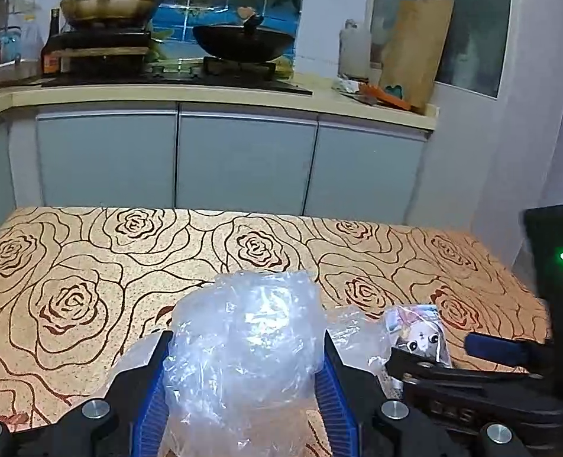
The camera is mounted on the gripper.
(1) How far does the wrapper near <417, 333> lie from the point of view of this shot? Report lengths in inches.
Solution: 9.1
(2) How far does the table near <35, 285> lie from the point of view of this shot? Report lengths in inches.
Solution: 10.3
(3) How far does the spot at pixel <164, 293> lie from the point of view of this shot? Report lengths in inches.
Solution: 11.4
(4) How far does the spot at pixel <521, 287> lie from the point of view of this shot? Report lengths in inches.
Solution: 15.7
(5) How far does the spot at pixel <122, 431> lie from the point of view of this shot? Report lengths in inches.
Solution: 2.6
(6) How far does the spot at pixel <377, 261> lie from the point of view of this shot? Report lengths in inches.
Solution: 15.5
